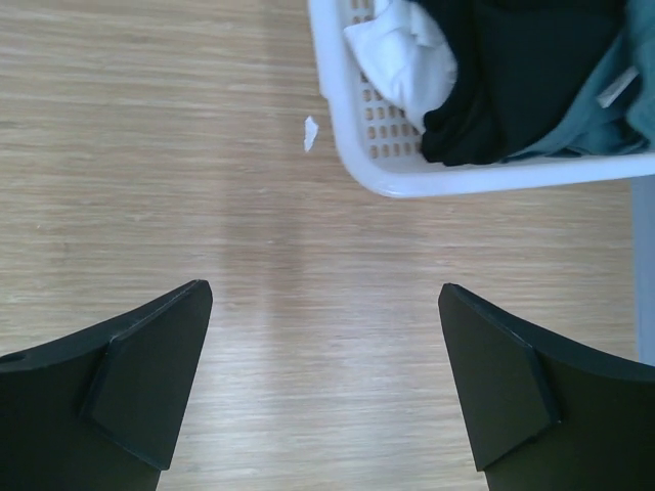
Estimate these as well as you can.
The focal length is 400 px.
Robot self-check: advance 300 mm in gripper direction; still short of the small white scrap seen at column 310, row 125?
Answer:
No
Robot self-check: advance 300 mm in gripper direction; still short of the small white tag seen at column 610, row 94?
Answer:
No
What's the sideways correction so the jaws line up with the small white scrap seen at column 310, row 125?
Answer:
That's 13 mm left.
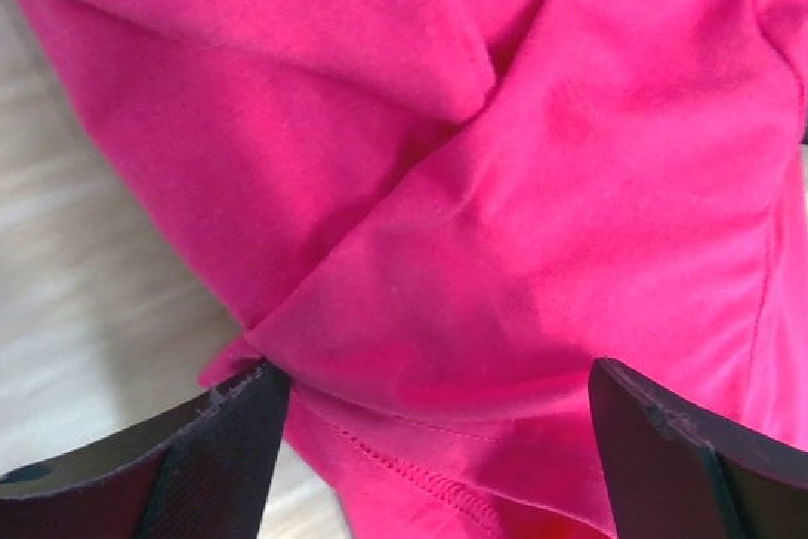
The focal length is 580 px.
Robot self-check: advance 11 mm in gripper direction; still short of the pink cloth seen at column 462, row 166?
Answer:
Yes
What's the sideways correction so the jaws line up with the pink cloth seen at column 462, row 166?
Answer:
That's 5 mm right.
